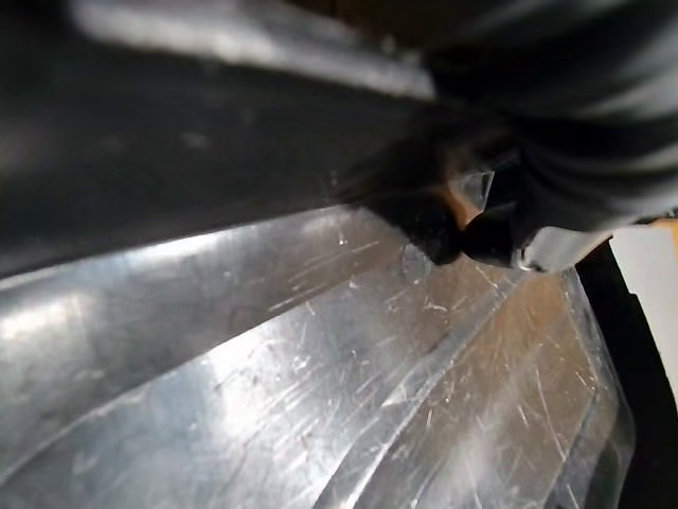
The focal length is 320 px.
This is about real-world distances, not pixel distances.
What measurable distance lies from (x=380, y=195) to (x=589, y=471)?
0.423ft

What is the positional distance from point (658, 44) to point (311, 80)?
3.9cm

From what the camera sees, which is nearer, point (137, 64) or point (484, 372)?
point (137, 64)

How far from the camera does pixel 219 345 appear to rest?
56 mm

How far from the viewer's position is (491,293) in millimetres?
111

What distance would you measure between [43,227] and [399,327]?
0.229ft

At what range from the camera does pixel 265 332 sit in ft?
0.201

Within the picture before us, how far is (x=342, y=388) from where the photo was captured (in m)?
0.068

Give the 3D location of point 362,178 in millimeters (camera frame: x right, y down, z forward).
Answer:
(3, -18, 67)

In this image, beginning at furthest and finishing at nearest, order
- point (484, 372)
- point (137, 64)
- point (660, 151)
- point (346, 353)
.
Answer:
point (484, 372)
point (346, 353)
point (660, 151)
point (137, 64)

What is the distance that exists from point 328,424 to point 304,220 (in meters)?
0.043

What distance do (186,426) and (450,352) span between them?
0.067 m

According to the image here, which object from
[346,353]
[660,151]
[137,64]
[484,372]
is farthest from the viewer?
[484,372]

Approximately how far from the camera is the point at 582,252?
73 mm

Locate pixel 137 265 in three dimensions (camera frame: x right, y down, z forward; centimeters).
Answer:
(-3.4, 0.0, 5.3)

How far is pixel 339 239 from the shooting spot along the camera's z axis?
0.250 ft

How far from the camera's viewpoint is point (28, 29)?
23 mm

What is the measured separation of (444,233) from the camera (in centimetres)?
10.1

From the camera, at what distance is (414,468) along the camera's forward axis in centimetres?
7.6

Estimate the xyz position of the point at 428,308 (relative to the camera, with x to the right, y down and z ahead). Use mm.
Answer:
(23, 12, 91)

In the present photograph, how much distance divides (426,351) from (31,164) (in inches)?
3.26

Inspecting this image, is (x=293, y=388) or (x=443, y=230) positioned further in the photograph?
(x=443, y=230)

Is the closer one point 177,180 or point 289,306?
point 177,180
